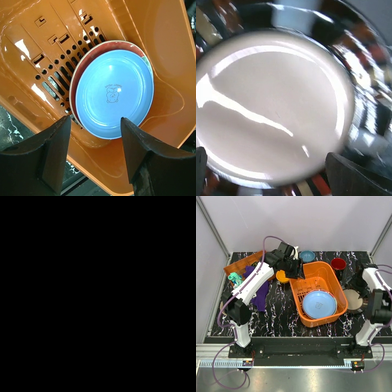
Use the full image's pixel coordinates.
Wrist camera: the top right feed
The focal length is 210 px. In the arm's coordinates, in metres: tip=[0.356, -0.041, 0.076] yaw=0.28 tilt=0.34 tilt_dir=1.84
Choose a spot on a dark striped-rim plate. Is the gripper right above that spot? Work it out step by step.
Dark striped-rim plate: at (267, 106)
Where the gripper would land: (264, 113)
Error right in the image ≈ 0.003 m
Error up in the image ≈ 0.008 m
Image right, in the arm's axes = (cos(yaw), sin(yaw)) = (cos(0.28), sin(0.28)) = (0.961, 0.276)
Image up, in the arm's axes = (-sin(yaw), cos(yaw)) = (-0.276, 0.961)
Move = error right × image right + error up × image up = 0.003 × (0.961, 0.276) + 0.008 × (-0.276, 0.961) = (0.001, 0.009) m
Goal = tip + move = (0.356, -0.041) + (0.001, 0.009) = (0.357, -0.032) m
Length of the move = √(0.001² + 0.009²) = 0.009 m
Lined up (within 0.02 m)? 0.009 < 0.02, so yes
